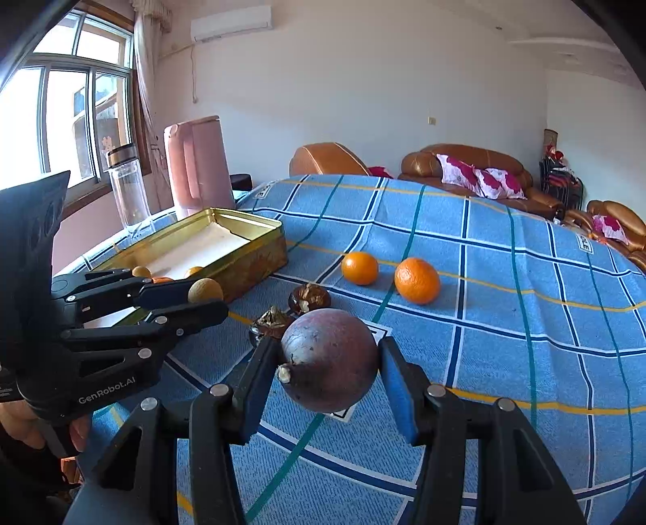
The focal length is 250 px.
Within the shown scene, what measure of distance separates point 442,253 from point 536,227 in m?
0.18

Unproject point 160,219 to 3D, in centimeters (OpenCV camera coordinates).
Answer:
(-38.7, -13.7, 47.2)

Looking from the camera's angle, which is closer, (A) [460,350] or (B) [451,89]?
(A) [460,350]

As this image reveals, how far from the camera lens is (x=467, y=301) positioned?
0.23 m

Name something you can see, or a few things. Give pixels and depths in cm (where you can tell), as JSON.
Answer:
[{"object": "blue checked cloth", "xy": [504, 323], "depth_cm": 19.5}, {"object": "pink jug", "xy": [198, 166], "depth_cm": 38.5}, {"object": "tin", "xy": [242, 216], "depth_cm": 34.5}, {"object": "purple round fruit", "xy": [328, 360], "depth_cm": 9.7}, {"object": "clear bottle", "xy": [127, 186]}]

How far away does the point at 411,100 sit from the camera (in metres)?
2.07

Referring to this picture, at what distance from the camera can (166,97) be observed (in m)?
1.59

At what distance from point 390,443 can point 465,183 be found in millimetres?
2396

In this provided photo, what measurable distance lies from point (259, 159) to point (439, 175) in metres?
1.79

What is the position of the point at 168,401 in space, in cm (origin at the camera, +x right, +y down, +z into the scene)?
(-12.4, 9.7, 14.8)

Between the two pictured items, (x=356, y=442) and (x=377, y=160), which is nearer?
(x=356, y=442)

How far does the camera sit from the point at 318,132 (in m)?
2.18

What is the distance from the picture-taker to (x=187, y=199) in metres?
0.37

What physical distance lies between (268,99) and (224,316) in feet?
8.25

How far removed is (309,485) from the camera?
0.343 feet

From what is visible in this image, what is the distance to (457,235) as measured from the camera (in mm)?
315

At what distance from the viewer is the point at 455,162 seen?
1.99 meters

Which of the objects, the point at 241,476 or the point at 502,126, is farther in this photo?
the point at 502,126
